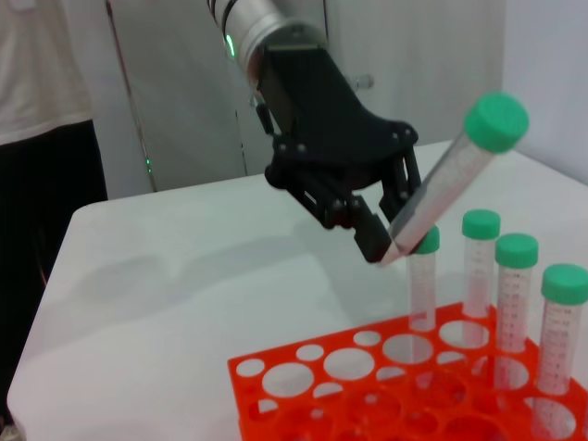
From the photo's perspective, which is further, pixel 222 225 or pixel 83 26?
pixel 83 26

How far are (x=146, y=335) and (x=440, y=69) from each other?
812mm

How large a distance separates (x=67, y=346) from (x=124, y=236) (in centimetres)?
20.4

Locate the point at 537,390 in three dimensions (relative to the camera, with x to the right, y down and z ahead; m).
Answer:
(0.130, 0.090, 0.300)

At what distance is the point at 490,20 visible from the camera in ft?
2.930

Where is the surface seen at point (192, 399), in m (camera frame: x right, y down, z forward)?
(-0.073, 0.128, 0.404)

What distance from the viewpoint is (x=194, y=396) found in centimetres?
40.7

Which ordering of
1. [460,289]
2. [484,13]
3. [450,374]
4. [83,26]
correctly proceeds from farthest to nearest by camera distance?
1. [83,26]
2. [484,13]
3. [460,289]
4. [450,374]

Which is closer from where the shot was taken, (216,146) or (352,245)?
(352,245)

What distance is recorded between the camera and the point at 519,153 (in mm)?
819

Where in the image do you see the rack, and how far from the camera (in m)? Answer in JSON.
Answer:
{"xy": [303, 378], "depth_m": 0.413}

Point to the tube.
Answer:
[446, 179]

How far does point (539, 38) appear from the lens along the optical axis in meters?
0.723

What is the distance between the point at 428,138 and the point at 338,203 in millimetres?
914

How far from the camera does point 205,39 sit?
170.2 centimetres

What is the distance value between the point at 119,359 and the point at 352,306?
0.651 ft

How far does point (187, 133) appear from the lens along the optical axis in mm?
1832

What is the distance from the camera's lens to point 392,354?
1.220ft

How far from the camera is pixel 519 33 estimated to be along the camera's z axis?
0.761 metres
